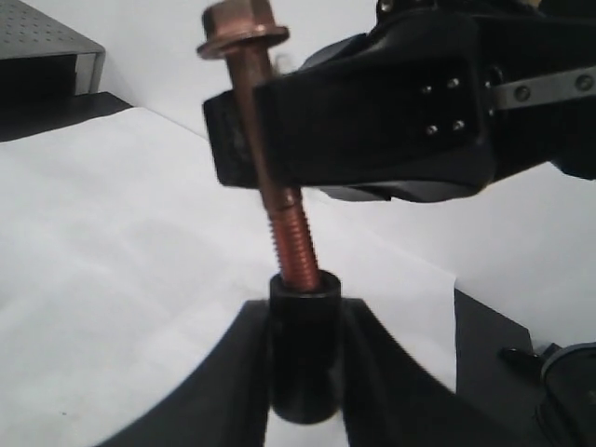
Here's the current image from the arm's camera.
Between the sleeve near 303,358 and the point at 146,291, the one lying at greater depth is the point at 146,291.
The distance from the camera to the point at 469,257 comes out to 0.645m.
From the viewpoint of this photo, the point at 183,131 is 0.728m away.
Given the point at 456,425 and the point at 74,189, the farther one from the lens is the point at 74,189.
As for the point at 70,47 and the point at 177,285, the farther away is the point at 70,47.
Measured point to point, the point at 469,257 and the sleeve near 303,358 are 0.594m apart.
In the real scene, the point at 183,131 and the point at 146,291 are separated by 0.355m, point to point.
